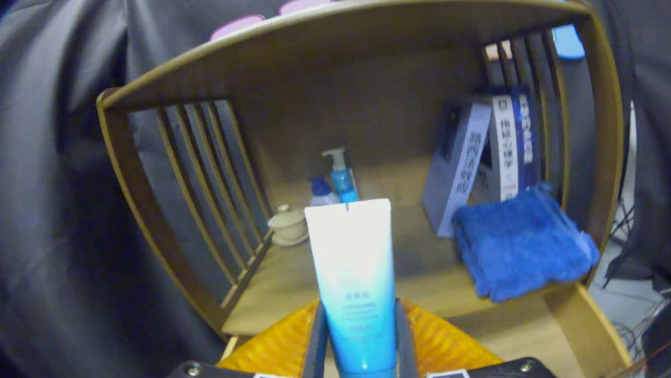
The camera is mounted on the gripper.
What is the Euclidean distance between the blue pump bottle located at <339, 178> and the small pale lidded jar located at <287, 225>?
Somewhere around 0.150 m.
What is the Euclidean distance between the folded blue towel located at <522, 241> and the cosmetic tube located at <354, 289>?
Somewhere around 0.297 m.
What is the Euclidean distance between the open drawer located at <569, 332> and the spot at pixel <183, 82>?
Somewhere around 0.665 m.
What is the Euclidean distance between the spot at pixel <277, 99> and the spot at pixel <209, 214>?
Somewhere around 0.309 m.
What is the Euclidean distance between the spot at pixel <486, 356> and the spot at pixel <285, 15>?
Somewhere around 0.275 m.
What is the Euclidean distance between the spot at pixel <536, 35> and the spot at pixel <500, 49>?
Somewhere around 0.124 m.
